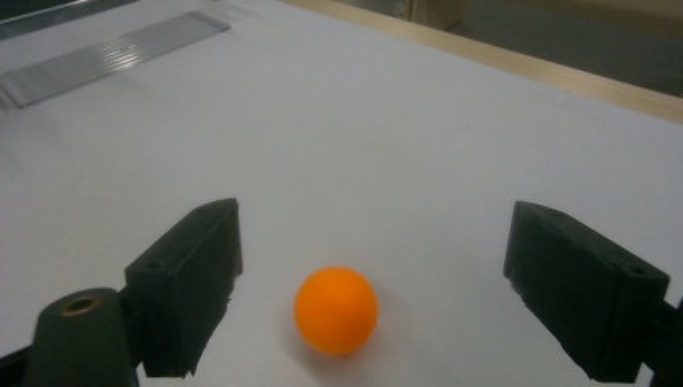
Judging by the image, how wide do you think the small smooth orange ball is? About 3.9 cm, judging by the image.
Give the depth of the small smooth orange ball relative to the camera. Looks like 15.9 cm.
